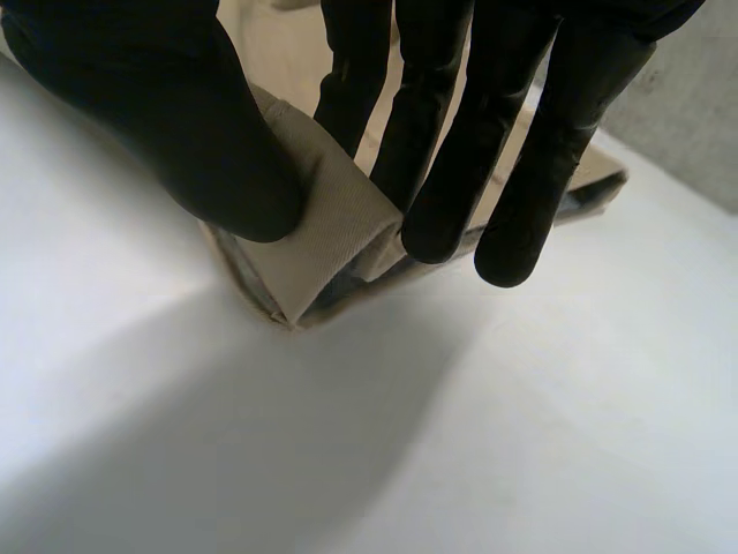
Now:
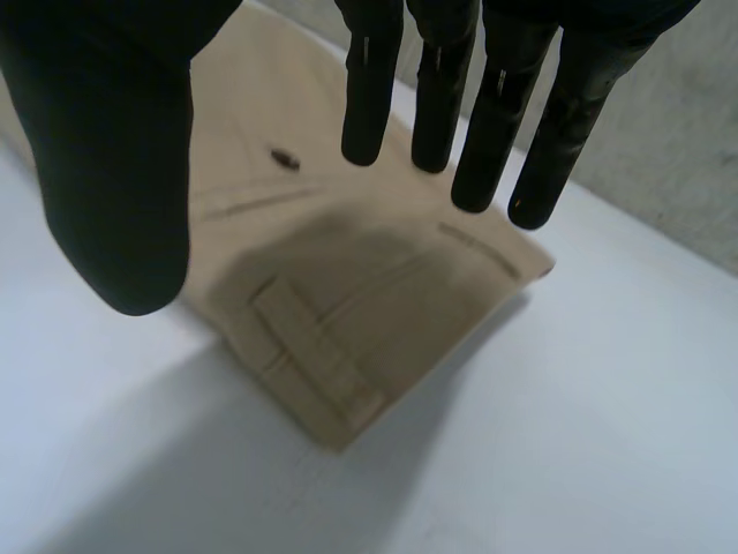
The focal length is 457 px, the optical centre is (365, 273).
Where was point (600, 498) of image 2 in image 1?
[685, 429]
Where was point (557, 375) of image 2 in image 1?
[647, 329]
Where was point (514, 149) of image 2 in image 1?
[600, 129]
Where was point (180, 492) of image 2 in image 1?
[360, 363]
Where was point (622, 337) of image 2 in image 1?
[706, 308]
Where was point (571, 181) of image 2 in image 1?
[655, 165]
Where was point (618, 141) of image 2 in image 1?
[712, 127]
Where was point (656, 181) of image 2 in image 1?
out of view
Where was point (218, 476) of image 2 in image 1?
[386, 357]
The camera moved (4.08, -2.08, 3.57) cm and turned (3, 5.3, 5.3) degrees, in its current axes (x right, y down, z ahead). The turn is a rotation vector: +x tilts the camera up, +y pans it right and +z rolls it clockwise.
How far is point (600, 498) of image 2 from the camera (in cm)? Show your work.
Same point in image 1: (685, 429)
Lens distortion: small
With the camera's turn undone = (685, 429) rotated by (-3, -5.3, -5.3) degrees = (644, 419)
Disparity in y = 419 − 498 = -79 px
Pixels from centre = 419 − 273 = 146 px
Depth = (focal length × move down − pixels from centre × move ahead) ÷ disparity = (457 × (-2.08) − 146 × 3.57) ÷ (-79) = (-950.56 − 521.22) ÷ (-79) = -1471.78 ÷ (-79) = 18.6 cm
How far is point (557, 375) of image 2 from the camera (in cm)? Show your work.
Same point in image 1: (647, 329)
Lens distortion: small
With the camera's turn undone = (647, 329) rotated by (-3, -5.3, -5.3) degrees = (598, 327)
Disparity in y = 327 − 375 = -48 px
Pixels from centre = 327 − 273 = 54 px
Depth = (focal length × move down − pixels from centre × move ahead) ÷ disparity = (457 × (-2.08) − 54 × 3.57) ÷ (-48) = (-950.56 − 192.78) ÷ (-48) = -1143.34 ÷ (-48) = 23.8 cm
